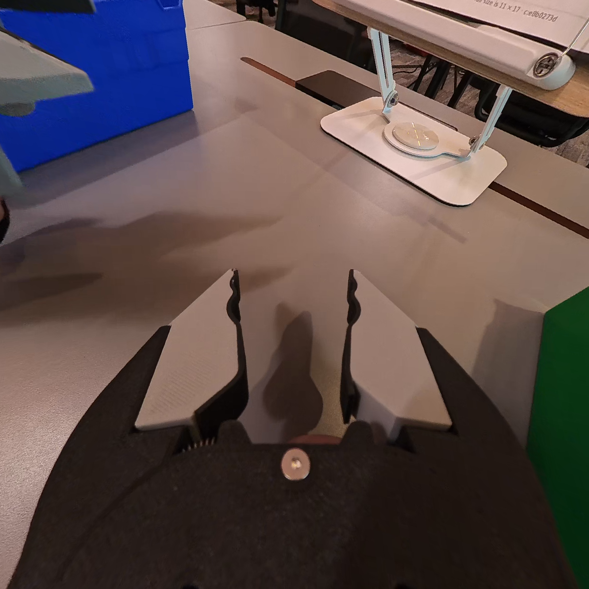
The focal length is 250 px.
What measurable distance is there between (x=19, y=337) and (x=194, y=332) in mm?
161

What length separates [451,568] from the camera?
0.124 ft

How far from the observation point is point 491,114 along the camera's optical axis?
0.258 meters

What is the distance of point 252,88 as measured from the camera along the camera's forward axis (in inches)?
15.02

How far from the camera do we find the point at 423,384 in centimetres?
7.1

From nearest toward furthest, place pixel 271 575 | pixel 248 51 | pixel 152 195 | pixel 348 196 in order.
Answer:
pixel 271 575 → pixel 152 195 → pixel 348 196 → pixel 248 51

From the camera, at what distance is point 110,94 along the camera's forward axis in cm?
25.0

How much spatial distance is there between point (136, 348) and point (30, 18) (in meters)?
0.257

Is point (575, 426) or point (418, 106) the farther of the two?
point (418, 106)

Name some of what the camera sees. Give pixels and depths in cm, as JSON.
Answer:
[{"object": "blue bin", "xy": [105, 79], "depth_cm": 23.9}, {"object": "bare table", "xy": [286, 197], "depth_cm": 25.9}]

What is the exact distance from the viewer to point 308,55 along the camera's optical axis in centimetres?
47.5

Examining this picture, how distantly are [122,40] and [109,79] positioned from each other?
0.115 ft

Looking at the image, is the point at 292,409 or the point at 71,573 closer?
the point at 71,573

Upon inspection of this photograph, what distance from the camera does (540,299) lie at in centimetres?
22.3

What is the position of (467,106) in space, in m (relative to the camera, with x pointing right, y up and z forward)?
(1.634, 1.774, 2.336)

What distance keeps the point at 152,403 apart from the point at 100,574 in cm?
3.2

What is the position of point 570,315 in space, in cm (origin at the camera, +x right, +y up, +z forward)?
(20.4, -1.5, 18.2)

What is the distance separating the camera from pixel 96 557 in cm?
3.8
